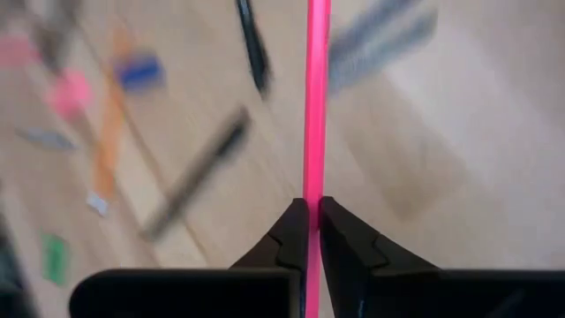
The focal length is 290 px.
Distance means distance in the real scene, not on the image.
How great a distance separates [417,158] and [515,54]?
80 mm

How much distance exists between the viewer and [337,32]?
0.203 m

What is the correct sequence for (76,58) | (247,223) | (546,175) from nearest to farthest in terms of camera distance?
(546,175) → (247,223) → (76,58)

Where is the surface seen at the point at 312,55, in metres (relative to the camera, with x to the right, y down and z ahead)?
(0.010, -0.036, 0.098)

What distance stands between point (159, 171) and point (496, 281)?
0.265 meters

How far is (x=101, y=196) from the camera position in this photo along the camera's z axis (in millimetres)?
287

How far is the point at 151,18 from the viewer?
0.273m

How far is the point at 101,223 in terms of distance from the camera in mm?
286

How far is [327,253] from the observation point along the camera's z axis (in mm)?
89

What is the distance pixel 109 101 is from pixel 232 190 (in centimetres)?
17.2

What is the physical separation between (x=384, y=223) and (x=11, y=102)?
0.457 metres

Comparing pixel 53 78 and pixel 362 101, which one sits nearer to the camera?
pixel 362 101

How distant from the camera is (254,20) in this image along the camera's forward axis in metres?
0.229

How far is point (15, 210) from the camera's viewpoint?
0.344 metres

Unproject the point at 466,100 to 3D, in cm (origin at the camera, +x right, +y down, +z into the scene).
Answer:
(11.1, -3.7, 17.2)

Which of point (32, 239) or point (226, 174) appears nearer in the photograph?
point (226, 174)

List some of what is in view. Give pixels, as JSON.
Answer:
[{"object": "thin pink stick", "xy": [315, 105]}]

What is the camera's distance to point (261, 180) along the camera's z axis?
0.221 metres
